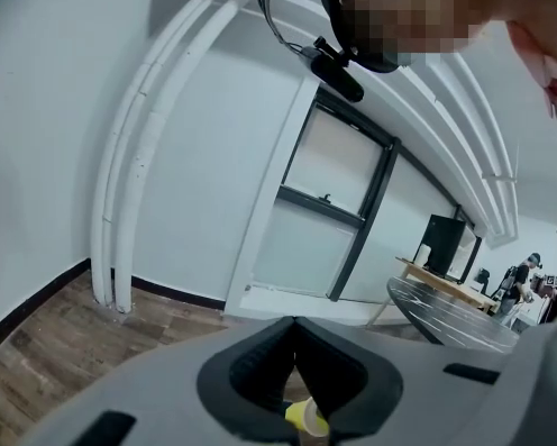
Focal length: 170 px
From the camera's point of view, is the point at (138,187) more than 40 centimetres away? yes
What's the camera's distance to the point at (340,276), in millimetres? 1499 millimetres
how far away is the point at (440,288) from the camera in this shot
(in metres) 0.820 metres
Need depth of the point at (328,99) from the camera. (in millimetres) 1143 millimetres
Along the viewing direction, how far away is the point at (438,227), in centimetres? 110.2 centimetres
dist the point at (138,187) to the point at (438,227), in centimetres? 202.5 centimetres
